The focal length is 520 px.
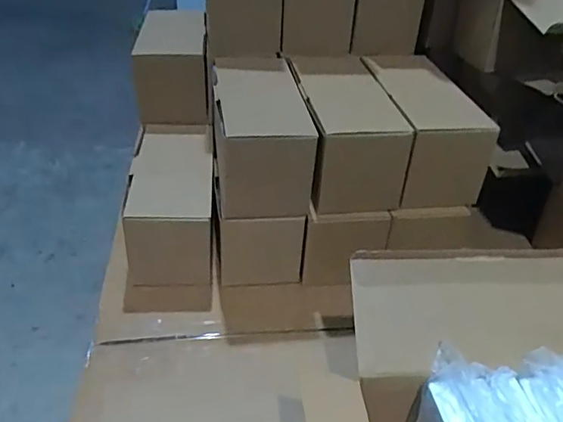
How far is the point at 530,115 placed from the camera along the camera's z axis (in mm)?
671

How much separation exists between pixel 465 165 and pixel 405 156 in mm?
68

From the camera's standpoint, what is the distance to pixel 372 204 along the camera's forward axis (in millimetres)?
563

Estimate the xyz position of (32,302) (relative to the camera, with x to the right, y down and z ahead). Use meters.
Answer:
(-0.779, 0.288, 1.626)

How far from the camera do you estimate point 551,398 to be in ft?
1.21

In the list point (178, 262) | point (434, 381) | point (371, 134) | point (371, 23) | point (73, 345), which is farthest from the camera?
point (73, 345)

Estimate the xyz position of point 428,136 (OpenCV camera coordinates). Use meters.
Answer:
(0.151, -0.076, 0.531)

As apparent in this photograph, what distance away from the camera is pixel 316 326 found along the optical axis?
55.7 cm

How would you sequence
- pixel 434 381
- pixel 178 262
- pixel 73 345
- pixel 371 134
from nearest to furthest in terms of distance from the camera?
pixel 434 381 → pixel 371 134 → pixel 178 262 → pixel 73 345

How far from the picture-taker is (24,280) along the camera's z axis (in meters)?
1.69

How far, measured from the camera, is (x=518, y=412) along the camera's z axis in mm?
361

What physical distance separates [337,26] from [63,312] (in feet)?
4.03

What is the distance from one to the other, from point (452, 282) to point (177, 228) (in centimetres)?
28.1

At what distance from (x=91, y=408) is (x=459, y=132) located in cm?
43.8

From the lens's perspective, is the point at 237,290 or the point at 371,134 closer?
the point at 371,134

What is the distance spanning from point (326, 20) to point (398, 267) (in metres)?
0.54

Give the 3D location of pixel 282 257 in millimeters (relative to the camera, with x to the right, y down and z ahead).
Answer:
(1, 52, 582)

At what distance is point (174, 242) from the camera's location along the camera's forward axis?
55.5 cm

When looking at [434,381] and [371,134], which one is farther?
[371,134]

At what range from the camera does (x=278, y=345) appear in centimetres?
52.1

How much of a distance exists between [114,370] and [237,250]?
0.573 feet

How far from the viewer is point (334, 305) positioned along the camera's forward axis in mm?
615

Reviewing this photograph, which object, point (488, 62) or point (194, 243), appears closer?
point (194, 243)
